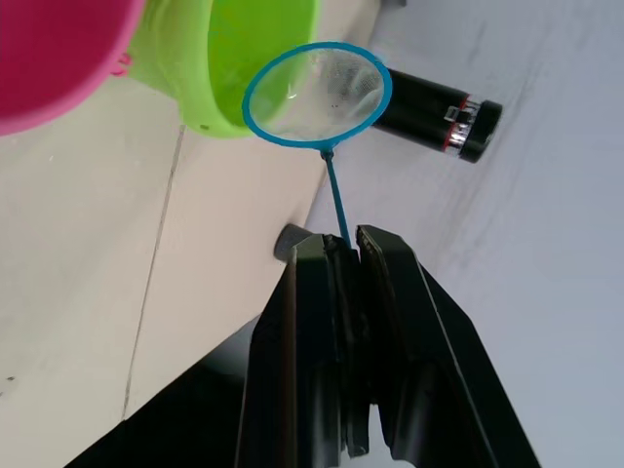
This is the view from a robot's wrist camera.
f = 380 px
Operator: distance from camera to the surface at (506, 84)? No need to be exact.
Robot: 57 centimetres.
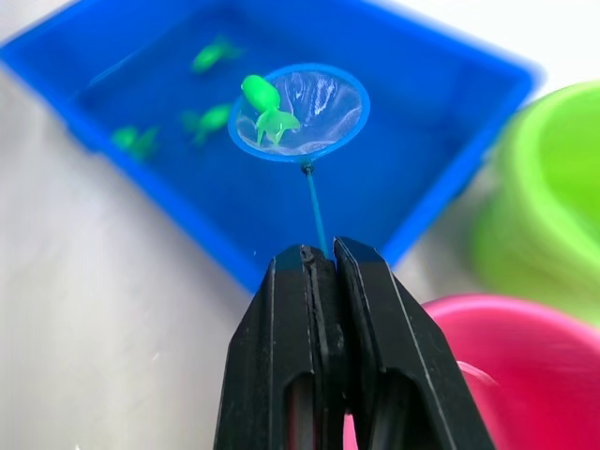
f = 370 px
Operator: distance from camera to the surface at (232, 34)? No need to be exact.
Robot: 32 centimetres.
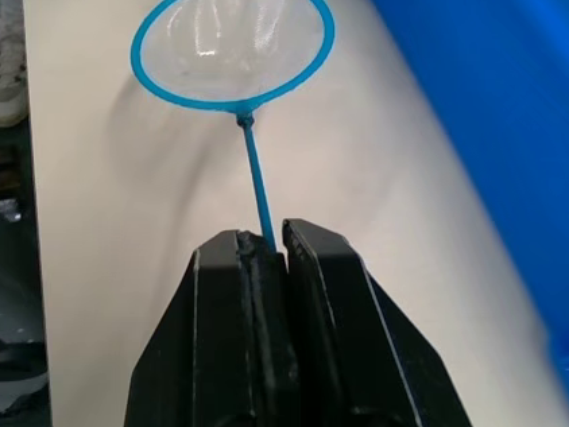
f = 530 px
Operator: distance from camera to the surface at (318, 59)? No need to be exact.
Robot: 19 centimetres.
